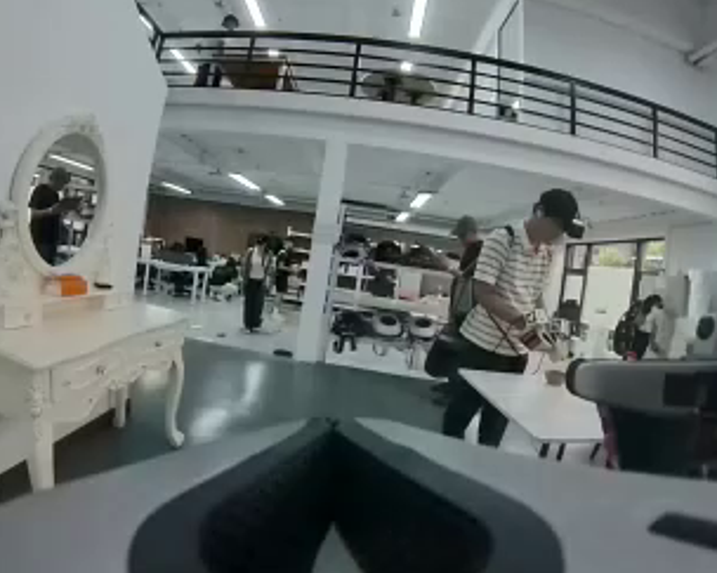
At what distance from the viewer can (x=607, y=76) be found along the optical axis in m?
3.84

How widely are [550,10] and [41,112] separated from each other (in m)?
5.54

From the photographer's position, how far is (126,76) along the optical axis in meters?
1.35

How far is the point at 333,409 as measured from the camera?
271.3 cm

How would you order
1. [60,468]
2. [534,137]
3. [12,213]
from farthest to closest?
[534,137], [60,468], [12,213]

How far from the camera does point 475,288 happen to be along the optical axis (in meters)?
1.72

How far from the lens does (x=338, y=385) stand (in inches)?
126.63

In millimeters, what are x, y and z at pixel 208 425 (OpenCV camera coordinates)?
(-912, 877, 2046)

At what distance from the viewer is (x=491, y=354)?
176.6 cm

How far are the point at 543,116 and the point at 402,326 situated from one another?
9.650 feet

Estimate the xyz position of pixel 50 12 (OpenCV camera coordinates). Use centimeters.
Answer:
(-110.2, -96.9, 79.9)

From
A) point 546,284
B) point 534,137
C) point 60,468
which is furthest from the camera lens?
point 534,137

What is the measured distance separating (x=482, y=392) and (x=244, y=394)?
1.89 metres

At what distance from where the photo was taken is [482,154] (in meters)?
3.56

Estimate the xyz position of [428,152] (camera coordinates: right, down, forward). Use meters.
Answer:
(0.739, -1.395, 3.540)

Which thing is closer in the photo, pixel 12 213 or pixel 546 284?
pixel 12 213

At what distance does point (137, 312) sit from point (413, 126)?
10.151ft

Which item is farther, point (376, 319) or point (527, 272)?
point (376, 319)

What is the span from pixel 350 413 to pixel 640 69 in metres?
5.73

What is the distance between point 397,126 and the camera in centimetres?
348.1

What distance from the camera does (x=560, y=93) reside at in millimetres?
3655

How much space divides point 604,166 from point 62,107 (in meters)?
4.81

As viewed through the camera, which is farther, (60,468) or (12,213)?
(60,468)
